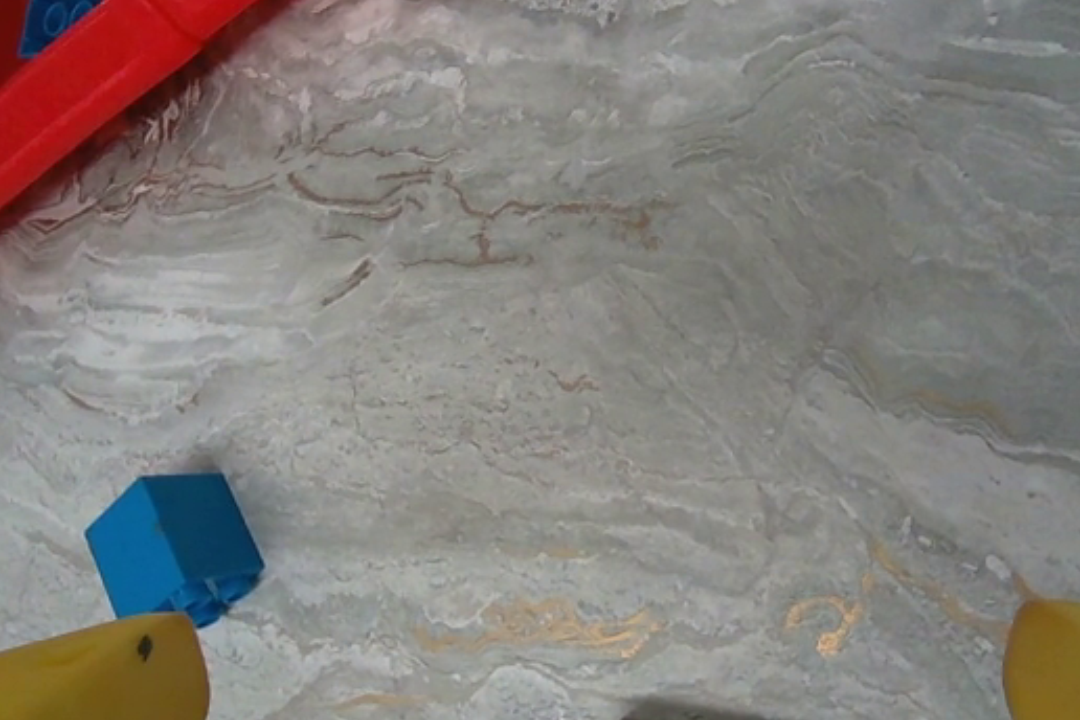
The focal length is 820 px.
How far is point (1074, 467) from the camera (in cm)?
17.9
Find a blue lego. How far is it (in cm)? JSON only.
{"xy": [172, 547], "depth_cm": 24.5}
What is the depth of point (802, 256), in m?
0.209
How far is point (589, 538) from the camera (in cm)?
22.4
